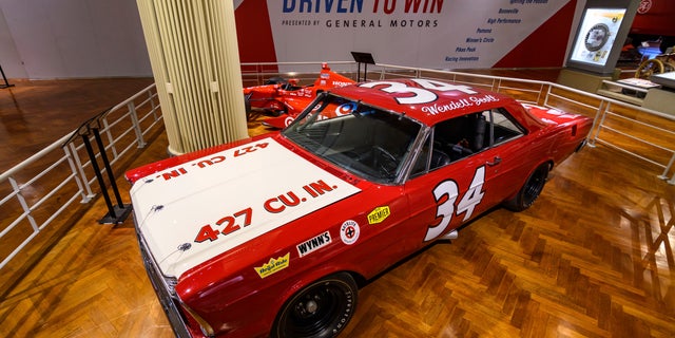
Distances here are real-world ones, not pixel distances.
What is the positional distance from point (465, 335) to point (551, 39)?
46.2 ft

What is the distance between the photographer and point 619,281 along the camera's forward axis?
2.71 metres

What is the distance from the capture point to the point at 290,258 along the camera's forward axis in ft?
5.41

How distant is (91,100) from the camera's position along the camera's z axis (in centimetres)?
755

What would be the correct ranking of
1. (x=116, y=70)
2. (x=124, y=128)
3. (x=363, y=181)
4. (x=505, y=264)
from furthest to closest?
(x=116, y=70) > (x=124, y=128) > (x=505, y=264) > (x=363, y=181)

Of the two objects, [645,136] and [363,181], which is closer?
[363,181]

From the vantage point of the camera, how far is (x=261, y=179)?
2164 mm

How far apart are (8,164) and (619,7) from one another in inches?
526

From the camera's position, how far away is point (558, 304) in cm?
247

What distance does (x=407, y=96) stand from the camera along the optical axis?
2.62 m

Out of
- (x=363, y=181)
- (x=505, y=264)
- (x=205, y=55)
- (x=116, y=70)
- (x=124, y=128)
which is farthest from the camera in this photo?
(x=116, y=70)

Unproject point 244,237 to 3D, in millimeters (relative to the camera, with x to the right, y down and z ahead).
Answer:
(-496, 361, 1658)

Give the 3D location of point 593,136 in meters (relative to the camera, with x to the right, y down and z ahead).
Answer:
(4.67, -0.59, 5.71)

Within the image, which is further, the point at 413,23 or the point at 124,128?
the point at 413,23

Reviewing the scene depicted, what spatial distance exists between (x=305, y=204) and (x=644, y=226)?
3.92m

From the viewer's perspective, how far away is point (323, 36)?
10242mm

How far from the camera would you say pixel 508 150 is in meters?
2.77

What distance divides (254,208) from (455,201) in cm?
153

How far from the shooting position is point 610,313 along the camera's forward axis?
2.42m

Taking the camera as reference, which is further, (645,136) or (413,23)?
(413,23)

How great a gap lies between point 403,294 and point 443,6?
10908 mm

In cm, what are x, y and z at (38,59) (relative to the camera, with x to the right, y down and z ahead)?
(-884, -323, 923)

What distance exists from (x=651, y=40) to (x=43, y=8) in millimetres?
22757
